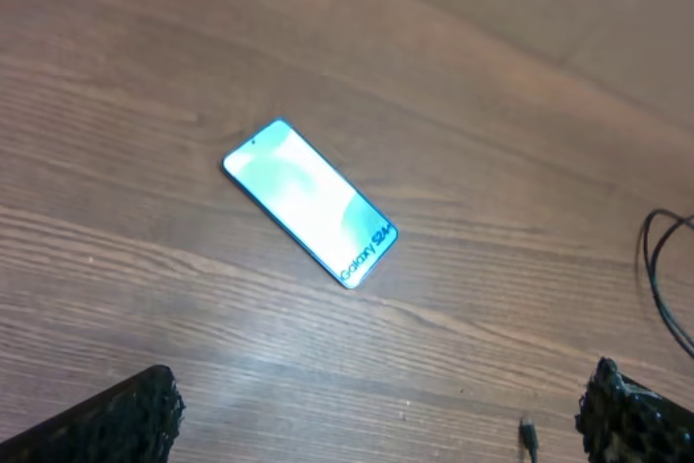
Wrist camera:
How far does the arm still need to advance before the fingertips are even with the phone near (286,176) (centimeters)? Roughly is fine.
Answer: Approx. 29 centimeters.
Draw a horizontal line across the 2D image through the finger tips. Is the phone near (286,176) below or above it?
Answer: The phone near (286,176) appears above the finger tips in the 2D image.
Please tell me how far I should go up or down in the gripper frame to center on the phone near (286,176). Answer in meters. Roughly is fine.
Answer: You'd move 0.05 meters down.
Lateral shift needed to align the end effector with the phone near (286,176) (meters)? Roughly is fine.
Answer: Just about 0.09 meters to the left.
